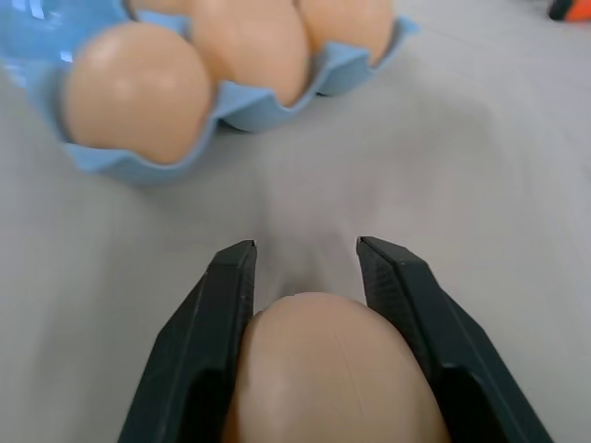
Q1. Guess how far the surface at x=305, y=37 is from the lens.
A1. 5.2 in.

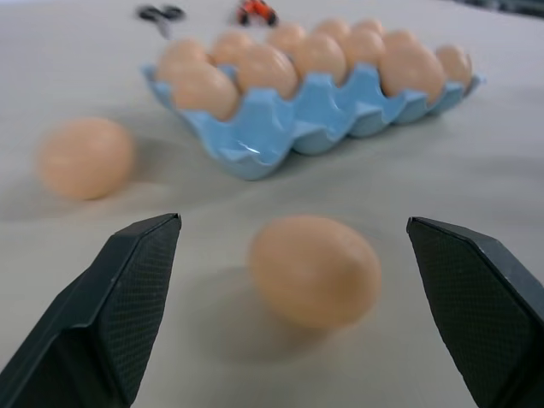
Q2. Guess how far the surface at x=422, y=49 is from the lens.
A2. 10.0 in.

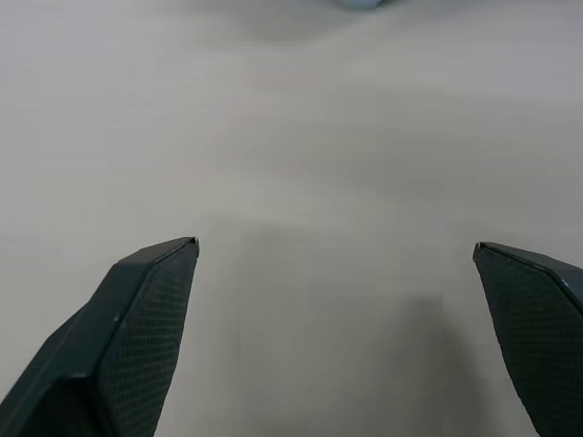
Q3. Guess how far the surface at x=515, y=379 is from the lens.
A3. 3.2 in.

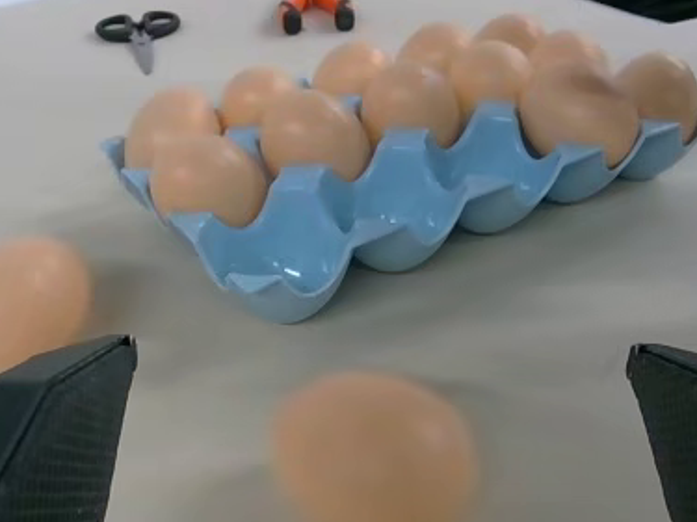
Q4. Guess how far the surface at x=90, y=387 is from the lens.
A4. 3.3 in.

